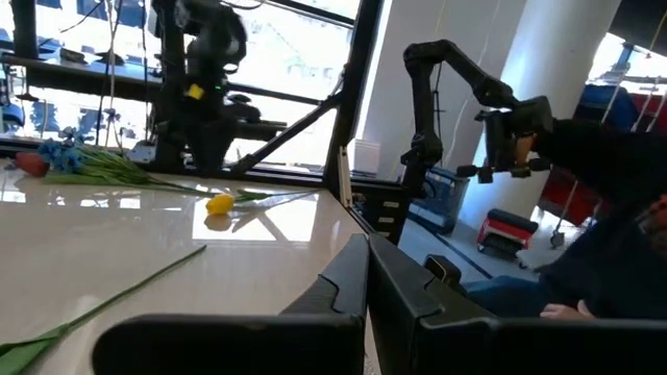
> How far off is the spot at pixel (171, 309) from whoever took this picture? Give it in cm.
34.4
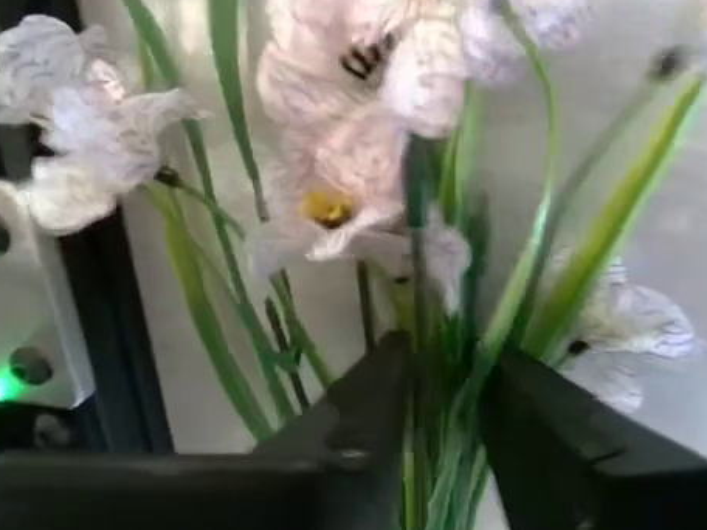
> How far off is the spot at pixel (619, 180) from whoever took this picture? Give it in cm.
8.1
